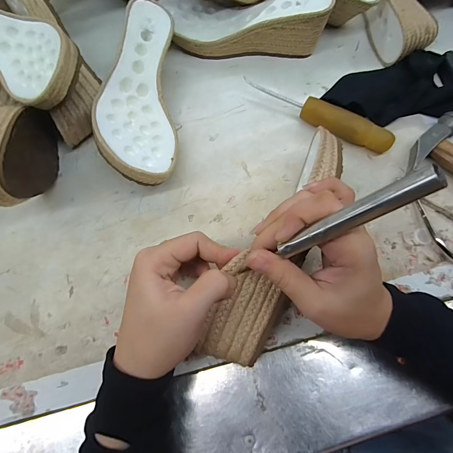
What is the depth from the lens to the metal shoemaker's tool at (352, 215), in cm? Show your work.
Edge pixels: (278, 254), (441, 171)
Real size across the line of sight: about 9.8 cm
Size in pixels = sqrt((441 - 278)^2 + (254 - 171)^2) = 183 px
Focal length: about 310 px
Distance = focal length * real size / size in pixels = 310 * 9.8 / 183 = 16.6 cm
